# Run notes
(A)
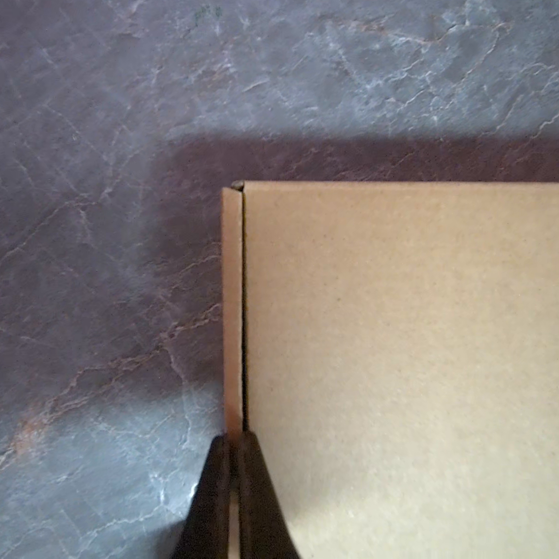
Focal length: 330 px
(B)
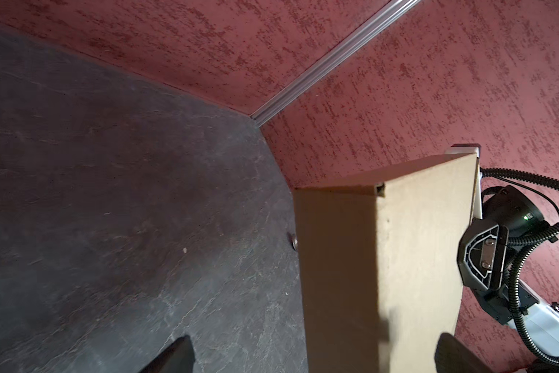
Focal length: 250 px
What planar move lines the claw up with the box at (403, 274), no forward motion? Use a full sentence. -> Relative to where the gripper currently aims, the box at (403, 274) lies 4 centimetres right and 2 centimetres up.
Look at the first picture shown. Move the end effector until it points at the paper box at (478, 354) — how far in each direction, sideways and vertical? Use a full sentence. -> To aim the arm at the paper box at (478, 354), jog it 8 centimetres right and 2 centimetres up.
